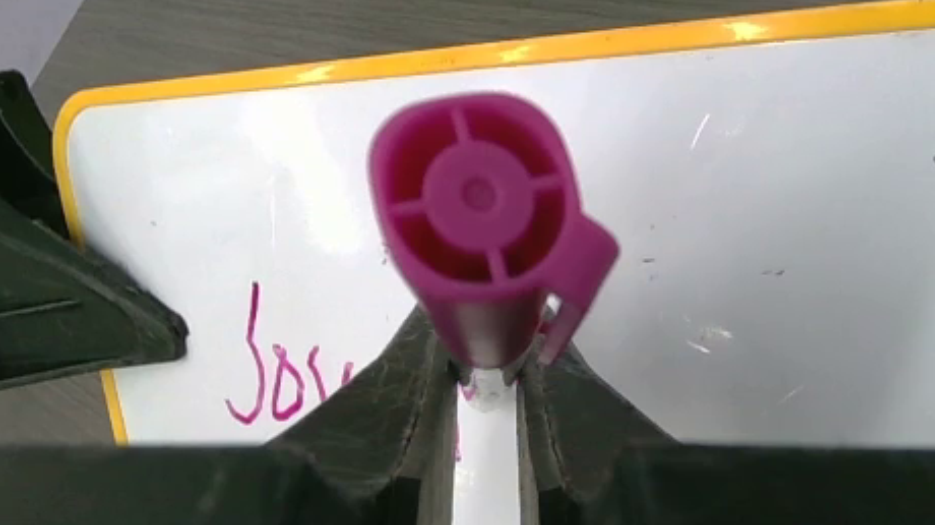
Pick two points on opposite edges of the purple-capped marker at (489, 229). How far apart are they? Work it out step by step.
True span ~ 1.3 cm
Opposite edges: (402, 275), (575, 184)
Span in the image = sqrt((575 - 402)**2 + (275 - 184)**2) = 195 px
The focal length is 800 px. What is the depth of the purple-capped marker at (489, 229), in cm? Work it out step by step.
Distance = focal length * true span / span in the image = 800 * 1.3 / 195 = 5.3 cm
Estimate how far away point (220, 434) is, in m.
0.260
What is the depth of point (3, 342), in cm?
26.0
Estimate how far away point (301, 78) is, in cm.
20.9
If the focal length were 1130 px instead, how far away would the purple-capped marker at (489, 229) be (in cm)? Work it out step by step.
Distance = focal length * true span / span in the image = 1130 * 1.3 / 195 = 7.5 cm
